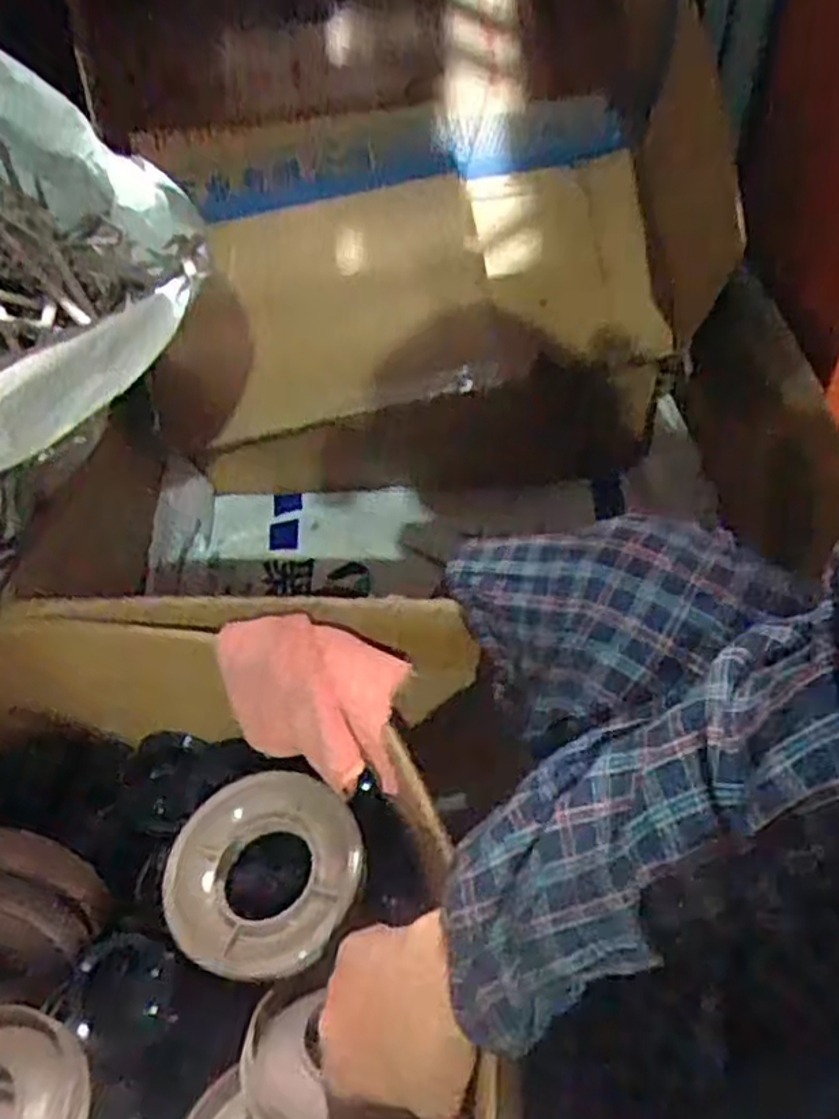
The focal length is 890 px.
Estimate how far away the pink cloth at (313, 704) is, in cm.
55.4
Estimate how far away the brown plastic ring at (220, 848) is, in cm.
55.5
